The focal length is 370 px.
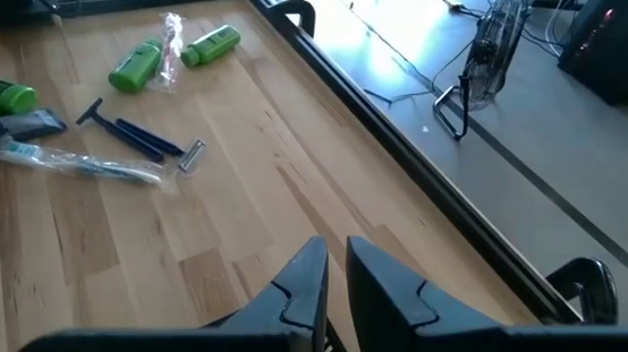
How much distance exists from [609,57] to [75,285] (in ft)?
9.636

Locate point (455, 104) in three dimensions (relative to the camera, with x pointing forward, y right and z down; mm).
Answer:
(2031, 774, -391)

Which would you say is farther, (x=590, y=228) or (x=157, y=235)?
(x=590, y=228)

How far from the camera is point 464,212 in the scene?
0.399 meters

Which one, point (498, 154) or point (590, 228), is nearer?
point (590, 228)

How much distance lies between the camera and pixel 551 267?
1.422 m

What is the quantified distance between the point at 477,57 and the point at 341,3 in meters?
1.334

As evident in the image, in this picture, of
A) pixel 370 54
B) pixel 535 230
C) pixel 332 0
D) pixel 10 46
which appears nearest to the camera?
pixel 10 46

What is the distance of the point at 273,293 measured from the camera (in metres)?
0.068

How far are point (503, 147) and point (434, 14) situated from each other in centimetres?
141.0

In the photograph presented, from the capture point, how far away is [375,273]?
0.078 metres

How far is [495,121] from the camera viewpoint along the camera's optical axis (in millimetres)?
2003

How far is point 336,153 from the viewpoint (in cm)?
44.6

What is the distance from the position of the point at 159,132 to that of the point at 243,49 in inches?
8.45

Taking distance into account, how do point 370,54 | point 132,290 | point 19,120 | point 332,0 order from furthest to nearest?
point 332,0
point 370,54
point 19,120
point 132,290

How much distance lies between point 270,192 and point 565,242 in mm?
1585

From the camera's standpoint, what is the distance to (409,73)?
2.207m

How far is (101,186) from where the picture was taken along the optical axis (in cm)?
36.7

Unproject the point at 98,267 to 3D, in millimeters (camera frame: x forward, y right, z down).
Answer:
(312, -189, 80)

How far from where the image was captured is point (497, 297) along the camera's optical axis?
35.0cm

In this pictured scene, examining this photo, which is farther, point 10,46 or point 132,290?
point 10,46

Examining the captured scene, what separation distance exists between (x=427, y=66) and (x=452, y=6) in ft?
3.213

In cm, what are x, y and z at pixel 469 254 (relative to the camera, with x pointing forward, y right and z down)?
(37.8, 16.0, 8.1)
